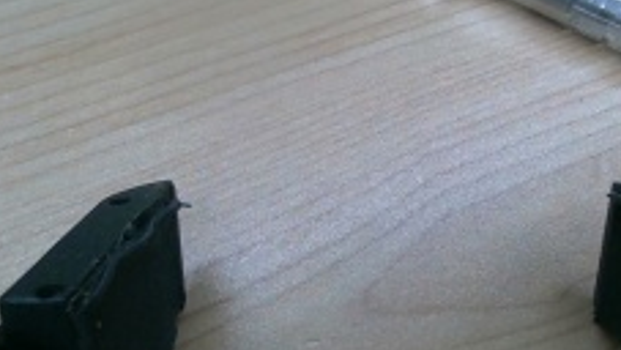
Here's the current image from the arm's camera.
- Let me know the depth of point (318,127). Reply in plain English.
- Looks like 121 mm.
- Depth to point (97,299), please. Reply in plain English.
- Somewhere near 66 mm.
- Under 90 mm from the camera, point (263,170)?
- No
- Calculate the distance from point (263,170) to point (553,149). Reply in plain English.
- The distance is about 58 mm.
